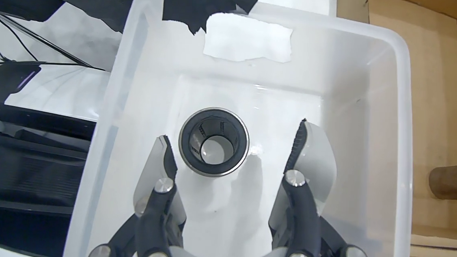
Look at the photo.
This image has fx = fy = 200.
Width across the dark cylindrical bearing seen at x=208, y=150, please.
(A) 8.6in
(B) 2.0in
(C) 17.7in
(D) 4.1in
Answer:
B
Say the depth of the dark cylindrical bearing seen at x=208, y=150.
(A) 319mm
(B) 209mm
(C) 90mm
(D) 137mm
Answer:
B
